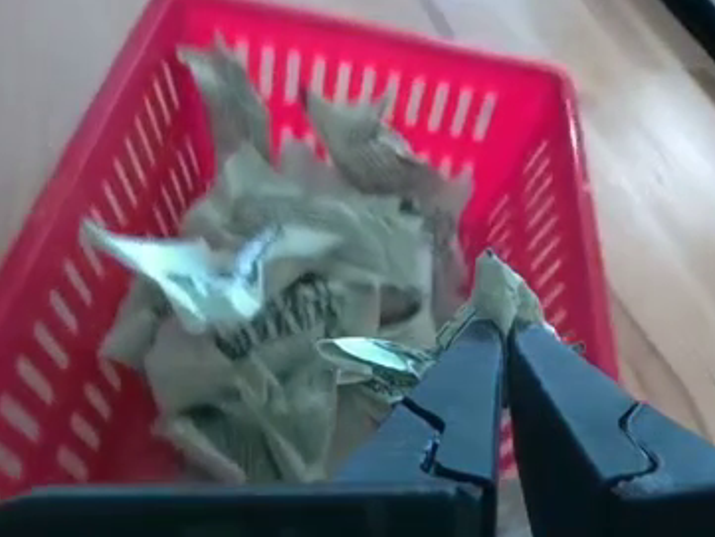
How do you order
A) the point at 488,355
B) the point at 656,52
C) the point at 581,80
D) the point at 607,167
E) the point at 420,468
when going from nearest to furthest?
1. the point at 420,468
2. the point at 488,355
3. the point at 607,167
4. the point at 581,80
5. the point at 656,52

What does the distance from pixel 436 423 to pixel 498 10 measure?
26.3 cm

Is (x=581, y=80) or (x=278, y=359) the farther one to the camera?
(x=581, y=80)

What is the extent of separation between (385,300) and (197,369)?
0.042 metres

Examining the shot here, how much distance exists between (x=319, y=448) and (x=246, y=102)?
0.092 metres

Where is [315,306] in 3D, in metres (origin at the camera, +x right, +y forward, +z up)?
(-0.008, 0.142, -0.008)

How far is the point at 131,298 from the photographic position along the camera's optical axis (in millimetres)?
150

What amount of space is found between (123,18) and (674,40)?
0.247 metres

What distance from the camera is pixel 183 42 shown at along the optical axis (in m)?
0.173

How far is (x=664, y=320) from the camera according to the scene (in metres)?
0.200

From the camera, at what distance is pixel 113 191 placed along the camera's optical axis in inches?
5.73

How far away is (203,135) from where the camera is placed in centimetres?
18.7

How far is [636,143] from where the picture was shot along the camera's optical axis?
9.77 inches

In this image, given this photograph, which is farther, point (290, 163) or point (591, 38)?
point (591, 38)

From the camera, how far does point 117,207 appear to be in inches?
5.81

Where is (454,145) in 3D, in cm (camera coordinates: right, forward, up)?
(2.9, 18.8, 3.6)

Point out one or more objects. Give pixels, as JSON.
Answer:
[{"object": "red mesh basket", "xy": [361, 42]}]

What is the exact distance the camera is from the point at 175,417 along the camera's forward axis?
0.137 m
